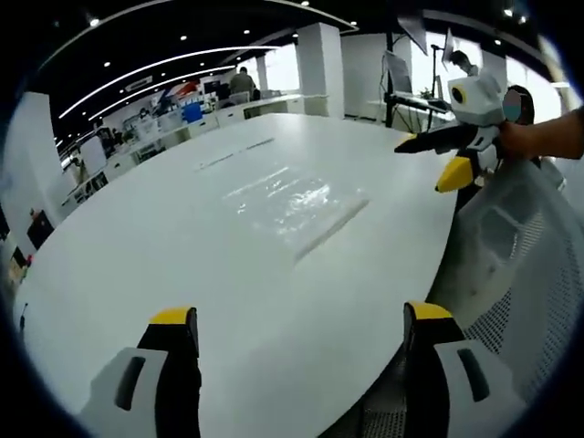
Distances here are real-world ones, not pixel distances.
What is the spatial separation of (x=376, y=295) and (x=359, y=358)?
6.8cm

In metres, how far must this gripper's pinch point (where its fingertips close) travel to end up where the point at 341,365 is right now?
0.094

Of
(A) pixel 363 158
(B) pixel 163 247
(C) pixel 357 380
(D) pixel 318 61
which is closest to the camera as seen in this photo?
(C) pixel 357 380

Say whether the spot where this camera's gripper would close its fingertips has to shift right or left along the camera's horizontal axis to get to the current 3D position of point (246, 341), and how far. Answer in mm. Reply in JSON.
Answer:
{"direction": "left", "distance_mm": 51}

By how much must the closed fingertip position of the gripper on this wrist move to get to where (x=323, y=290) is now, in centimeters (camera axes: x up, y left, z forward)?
(-2.5, -3.0, 7.1)

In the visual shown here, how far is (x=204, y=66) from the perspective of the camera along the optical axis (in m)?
2.736

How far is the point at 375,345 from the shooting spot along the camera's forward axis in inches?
5.61

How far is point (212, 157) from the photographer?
0.532 metres

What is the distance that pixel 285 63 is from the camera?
112.80 inches

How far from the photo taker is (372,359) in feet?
0.437

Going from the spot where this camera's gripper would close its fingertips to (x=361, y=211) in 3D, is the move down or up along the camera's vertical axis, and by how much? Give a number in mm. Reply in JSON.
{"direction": "up", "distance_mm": 63}

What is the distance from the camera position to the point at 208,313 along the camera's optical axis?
0.197 metres

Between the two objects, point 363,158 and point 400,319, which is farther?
point 363,158

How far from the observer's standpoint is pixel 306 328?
17.1 centimetres

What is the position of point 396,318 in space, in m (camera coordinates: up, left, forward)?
(-0.097, -0.098, 0.155)

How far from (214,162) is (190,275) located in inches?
13.98

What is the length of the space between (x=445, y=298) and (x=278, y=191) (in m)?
0.297

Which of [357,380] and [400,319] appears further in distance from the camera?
[400,319]

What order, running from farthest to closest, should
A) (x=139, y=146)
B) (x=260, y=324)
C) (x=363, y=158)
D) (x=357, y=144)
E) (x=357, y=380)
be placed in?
1. (x=139, y=146)
2. (x=357, y=144)
3. (x=363, y=158)
4. (x=260, y=324)
5. (x=357, y=380)

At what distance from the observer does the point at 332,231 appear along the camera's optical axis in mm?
248

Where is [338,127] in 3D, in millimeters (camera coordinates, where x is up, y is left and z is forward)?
(260, -113, 489)

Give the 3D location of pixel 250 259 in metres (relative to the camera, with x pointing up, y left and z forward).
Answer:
(-0.051, 0.061, 0.243)

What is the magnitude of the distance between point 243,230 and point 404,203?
0.805 feet

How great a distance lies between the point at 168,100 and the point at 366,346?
3.665 m

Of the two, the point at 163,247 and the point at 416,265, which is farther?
the point at 163,247

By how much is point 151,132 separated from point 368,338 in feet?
9.017

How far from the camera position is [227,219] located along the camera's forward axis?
30.8 centimetres
